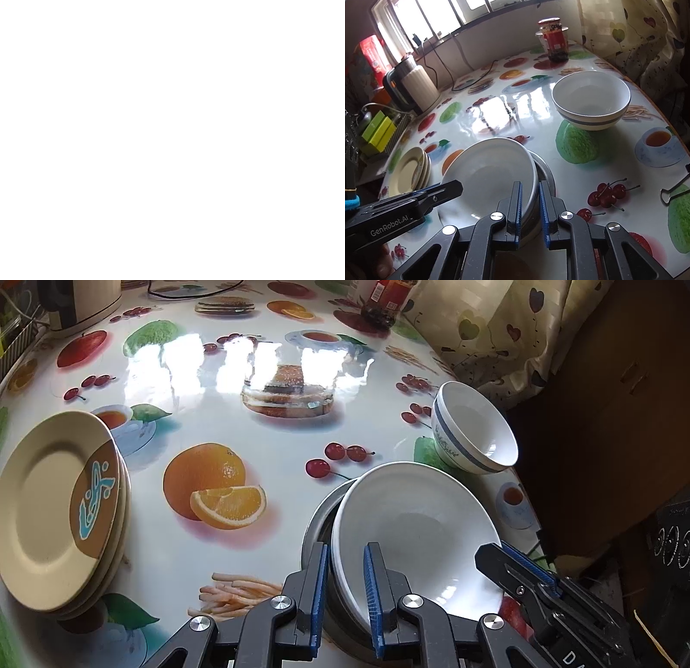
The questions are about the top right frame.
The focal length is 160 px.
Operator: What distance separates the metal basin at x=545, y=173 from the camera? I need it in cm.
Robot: roughly 15.5 centimeters
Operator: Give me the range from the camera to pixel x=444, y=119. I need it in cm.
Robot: roughly 41.8 centimeters
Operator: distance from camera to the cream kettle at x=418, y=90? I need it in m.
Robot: roughly 0.462 meters
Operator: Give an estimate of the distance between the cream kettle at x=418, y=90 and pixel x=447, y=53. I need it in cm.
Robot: roughly 26.3 centimeters
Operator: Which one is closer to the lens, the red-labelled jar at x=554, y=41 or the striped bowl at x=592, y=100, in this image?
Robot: the striped bowl
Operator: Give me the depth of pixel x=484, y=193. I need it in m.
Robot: roughly 0.160 meters
